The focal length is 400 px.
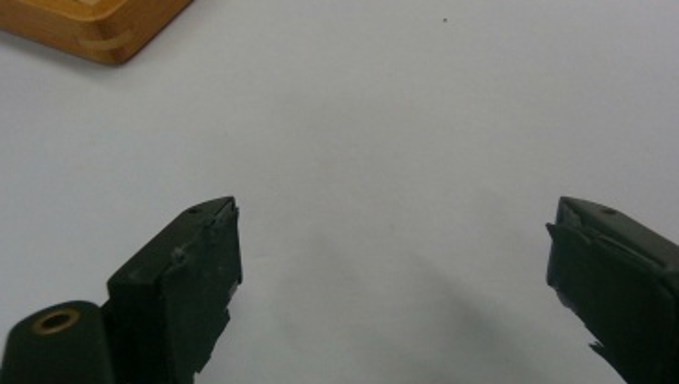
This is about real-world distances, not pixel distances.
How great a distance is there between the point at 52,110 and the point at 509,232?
169 mm

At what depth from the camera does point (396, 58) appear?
17.8cm

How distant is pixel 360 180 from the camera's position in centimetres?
14.3

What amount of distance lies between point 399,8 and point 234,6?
79 mm

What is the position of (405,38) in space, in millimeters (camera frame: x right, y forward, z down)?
(31, 186, -71)

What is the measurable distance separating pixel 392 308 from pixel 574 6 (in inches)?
7.84

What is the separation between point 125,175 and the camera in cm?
13.8

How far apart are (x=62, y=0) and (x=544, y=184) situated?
0.189 m

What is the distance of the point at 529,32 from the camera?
197mm

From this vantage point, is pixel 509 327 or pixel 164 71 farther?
pixel 164 71

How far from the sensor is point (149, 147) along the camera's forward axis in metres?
0.145

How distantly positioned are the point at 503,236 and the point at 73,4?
174 mm

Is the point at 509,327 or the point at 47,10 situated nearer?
the point at 509,327

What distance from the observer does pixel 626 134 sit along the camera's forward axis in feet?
0.541

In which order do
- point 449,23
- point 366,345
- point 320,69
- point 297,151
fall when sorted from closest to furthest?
point 366,345 → point 297,151 → point 320,69 → point 449,23

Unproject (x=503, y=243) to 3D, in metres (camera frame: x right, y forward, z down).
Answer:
(0.056, 0.134, 0.018)

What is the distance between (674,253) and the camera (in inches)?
2.59

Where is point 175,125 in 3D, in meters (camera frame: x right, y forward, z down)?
(-0.060, 0.151, -0.024)

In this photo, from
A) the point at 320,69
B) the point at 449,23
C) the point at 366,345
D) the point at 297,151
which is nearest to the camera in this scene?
the point at 366,345

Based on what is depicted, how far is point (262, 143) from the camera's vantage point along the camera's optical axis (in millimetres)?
149

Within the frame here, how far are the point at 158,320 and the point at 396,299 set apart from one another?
7.8cm

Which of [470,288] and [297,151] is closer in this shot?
[470,288]

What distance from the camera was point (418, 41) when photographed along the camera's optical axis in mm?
186
